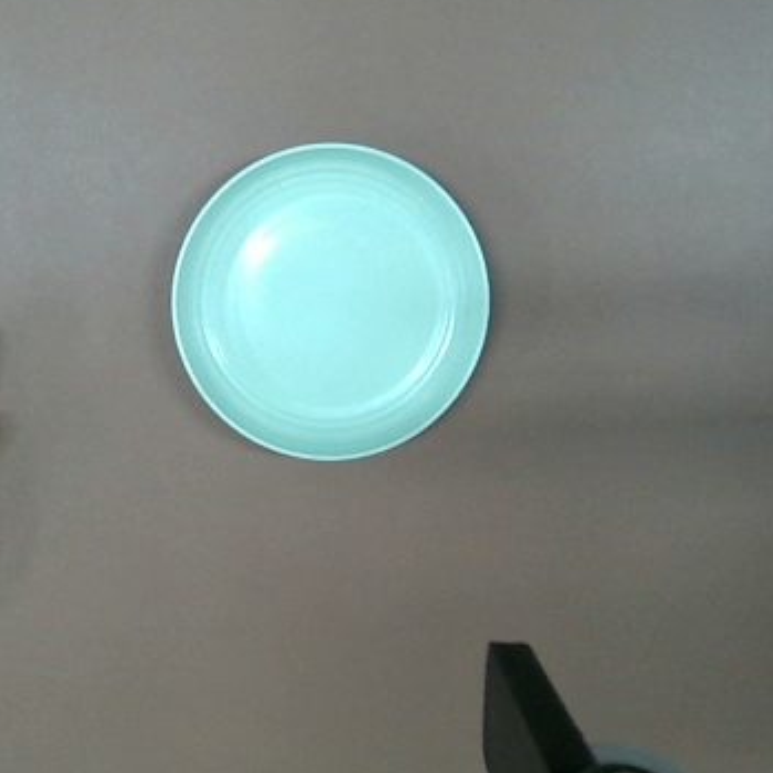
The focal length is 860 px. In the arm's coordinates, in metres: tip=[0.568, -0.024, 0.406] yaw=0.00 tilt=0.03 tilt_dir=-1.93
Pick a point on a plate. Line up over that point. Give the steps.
Plate: pixel (328, 277)
Spot straight below the gripper: (279, 391)
Offset right in the image ≈ 0.034 m
Offset up in the image ≈ 0.073 m
Image right, in the arm's axes = (cos(yaw), sin(yaw)) = (cos(0.00), sin(0.00)) = (1.000, 0.000)
Image up, in the arm's axes = (-sin(yaw), cos(yaw)) = (0.000, 1.000)
Move = offset right × image right + offset up × image up = 0.034 × (1.000, 0.000) + 0.073 × (0.000, 1.000) = (0.034, 0.073) m
Target = tip + move = (0.568, -0.024) + (0.034, 0.073) = (0.602, 0.049) m
Distance to move = √(0.034² + 0.073²) = 0.081 m
Already lined up (within 0.02 m)? 0.081 ≥ 0.02, so no
